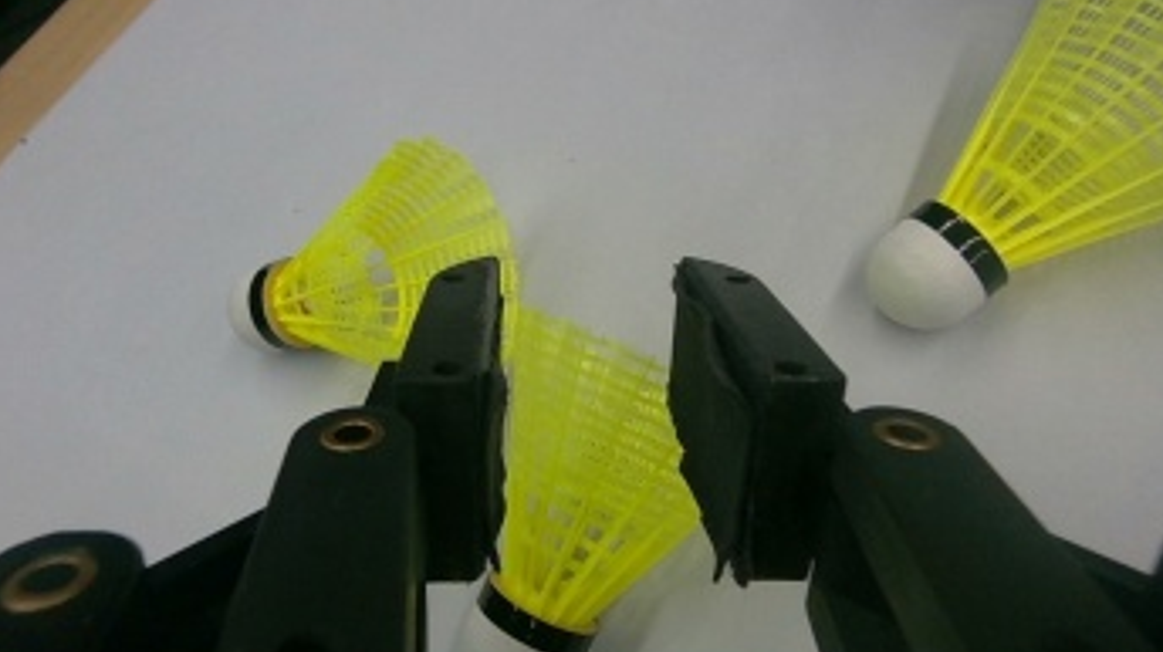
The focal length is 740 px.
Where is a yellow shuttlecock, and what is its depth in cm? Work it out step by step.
Position in the image: (329, 298)
Opposite edges: (311, 346), (489, 190)
Size in pixels = √((489 − 311)² + (346 − 190)²) = 237 px
Actual size ≈ 6.6 cm
Distance from the camera = focal length × actual size ÷ size in pixels = 740 × 6.6 ÷ 237 = 20.6 cm
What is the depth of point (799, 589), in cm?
16.4
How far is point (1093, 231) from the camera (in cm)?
15.9
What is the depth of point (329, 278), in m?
0.197
